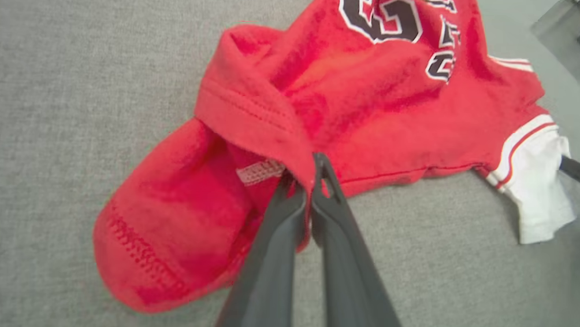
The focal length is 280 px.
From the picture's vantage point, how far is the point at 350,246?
0.071 m

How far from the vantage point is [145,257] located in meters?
0.106

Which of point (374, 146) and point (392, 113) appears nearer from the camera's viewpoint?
point (374, 146)

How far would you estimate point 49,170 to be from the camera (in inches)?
4.80

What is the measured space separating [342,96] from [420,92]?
78mm

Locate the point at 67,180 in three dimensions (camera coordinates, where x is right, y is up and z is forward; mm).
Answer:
(-96, -8, 123)

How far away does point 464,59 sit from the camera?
0.865 feet

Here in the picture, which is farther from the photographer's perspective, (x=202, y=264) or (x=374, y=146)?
(x=374, y=146)

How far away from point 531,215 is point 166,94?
262 millimetres

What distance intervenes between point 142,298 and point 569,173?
34.0cm

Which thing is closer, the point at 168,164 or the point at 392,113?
the point at 168,164

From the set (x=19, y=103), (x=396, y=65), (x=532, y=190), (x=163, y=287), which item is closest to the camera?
(x=163, y=287)

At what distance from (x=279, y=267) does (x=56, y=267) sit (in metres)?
0.101

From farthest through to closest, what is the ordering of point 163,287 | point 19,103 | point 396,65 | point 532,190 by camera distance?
1. point 532,190
2. point 396,65
3. point 19,103
4. point 163,287

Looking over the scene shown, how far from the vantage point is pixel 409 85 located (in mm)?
198

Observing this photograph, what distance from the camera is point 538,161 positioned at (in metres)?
0.241

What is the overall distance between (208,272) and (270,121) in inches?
2.49

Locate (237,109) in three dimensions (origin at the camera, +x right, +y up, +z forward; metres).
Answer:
(-0.021, 0.022, 0.114)

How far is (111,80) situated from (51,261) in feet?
0.293

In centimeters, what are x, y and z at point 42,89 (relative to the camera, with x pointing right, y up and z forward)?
(-12.0, 3.5, 13.4)

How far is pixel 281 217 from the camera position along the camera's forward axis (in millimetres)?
79

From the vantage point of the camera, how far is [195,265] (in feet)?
0.363

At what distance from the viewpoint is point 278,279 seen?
6.4cm
